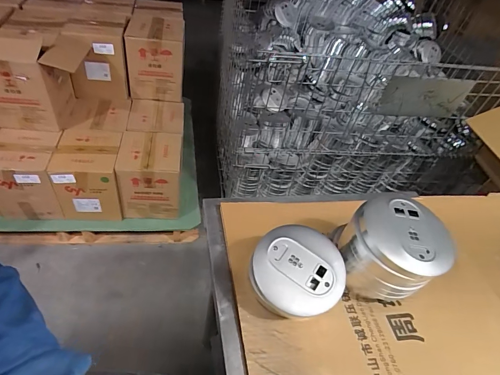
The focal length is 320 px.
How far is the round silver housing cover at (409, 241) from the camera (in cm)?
46.0
